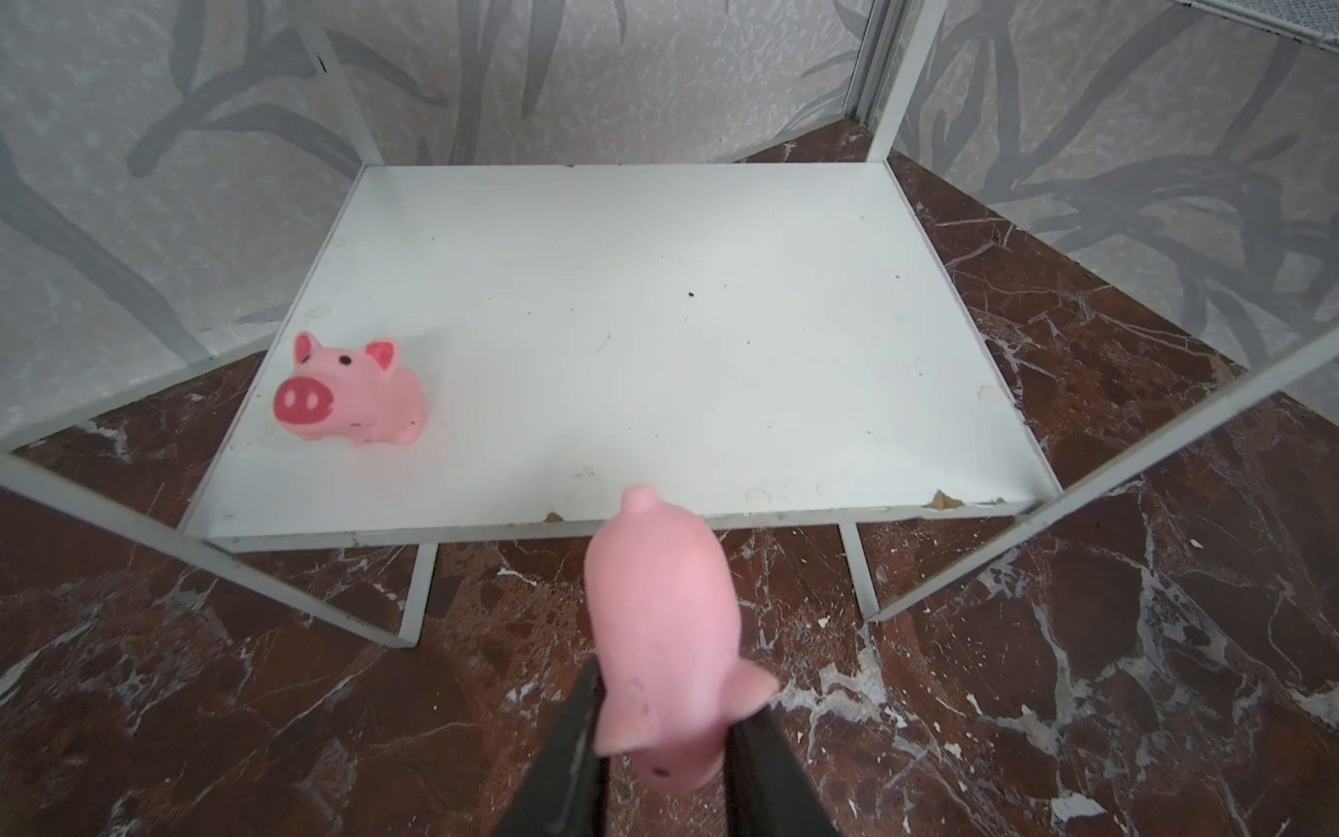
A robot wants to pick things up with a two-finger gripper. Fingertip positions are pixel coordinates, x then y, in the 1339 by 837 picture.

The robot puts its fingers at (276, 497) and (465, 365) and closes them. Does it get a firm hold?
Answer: Yes

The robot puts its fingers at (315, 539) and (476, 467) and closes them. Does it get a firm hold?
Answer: No

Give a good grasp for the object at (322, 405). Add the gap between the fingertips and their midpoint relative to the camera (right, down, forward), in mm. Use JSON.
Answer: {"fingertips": [[289, 485], [451, 369]], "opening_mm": 58, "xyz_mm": [-98, 2, 158]}

